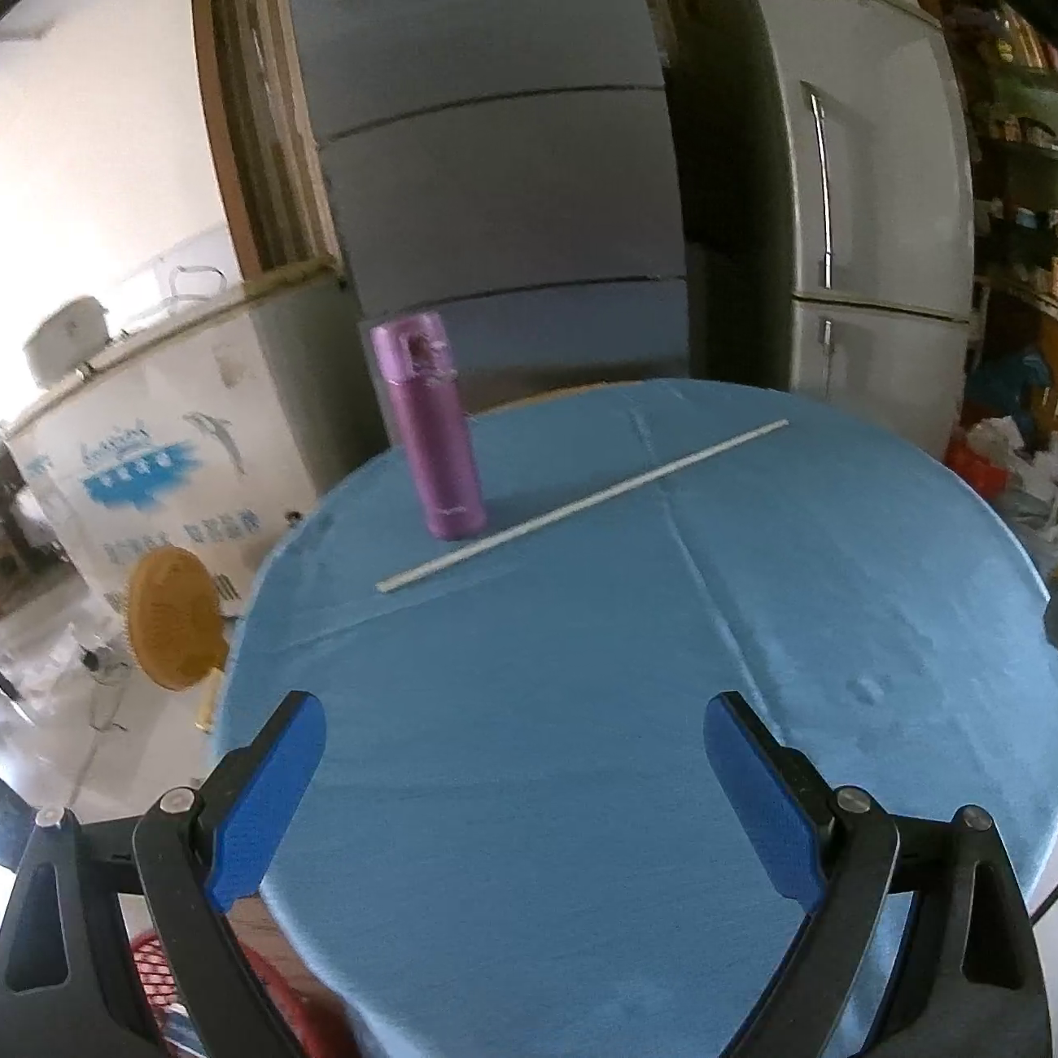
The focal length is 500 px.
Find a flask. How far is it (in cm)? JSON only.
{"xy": [431, 432], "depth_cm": 44.1}
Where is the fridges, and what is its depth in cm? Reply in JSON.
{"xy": [504, 204], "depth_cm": 64.8}
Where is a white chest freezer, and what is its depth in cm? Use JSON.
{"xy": [171, 456], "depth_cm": 99.6}
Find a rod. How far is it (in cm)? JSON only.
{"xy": [576, 508], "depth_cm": 51.4}
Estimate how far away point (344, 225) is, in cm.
66.4
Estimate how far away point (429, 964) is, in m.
0.206
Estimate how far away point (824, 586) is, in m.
0.374
